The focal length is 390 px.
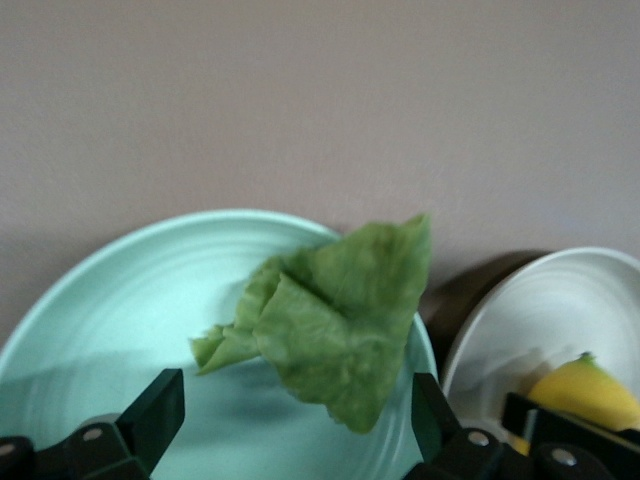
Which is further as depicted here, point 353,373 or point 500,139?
point 500,139

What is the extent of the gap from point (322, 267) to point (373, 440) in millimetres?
110

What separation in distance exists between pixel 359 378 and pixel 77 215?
0.152 meters

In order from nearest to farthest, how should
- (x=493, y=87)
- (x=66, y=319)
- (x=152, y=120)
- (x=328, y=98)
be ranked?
1. (x=66, y=319)
2. (x=152, y=120)
3. (x=328, y=98)
4. (x=493, y=87)

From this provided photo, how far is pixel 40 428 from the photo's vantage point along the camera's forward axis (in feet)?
0.531

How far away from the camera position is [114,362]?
0.571 ft

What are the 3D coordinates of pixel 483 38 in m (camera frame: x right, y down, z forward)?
(0.098, -0.125, 0.234)

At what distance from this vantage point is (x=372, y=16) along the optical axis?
0.696 feet

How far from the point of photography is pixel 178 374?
14.7 cm

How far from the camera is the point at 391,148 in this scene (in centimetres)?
21.8

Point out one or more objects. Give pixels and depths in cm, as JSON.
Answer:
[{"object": "lettuce", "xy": [335, 320], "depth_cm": 18.1}, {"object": "lemon", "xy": [590, 387], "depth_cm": 22.9}, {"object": "mint green plate", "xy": [120, 310], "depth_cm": 17.2}, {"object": "beige plate", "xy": [540, 310], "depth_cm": 24.8}]

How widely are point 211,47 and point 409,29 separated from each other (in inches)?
4.38

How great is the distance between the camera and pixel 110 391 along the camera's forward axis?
0.571 ft

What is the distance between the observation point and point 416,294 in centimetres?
17.0

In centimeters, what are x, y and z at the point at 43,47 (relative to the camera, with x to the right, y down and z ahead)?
(-12.2, -8.6, 16.8)

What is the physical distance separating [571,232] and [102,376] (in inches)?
11.36

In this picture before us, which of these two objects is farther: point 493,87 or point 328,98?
point 493,87

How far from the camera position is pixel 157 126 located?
0.598ft
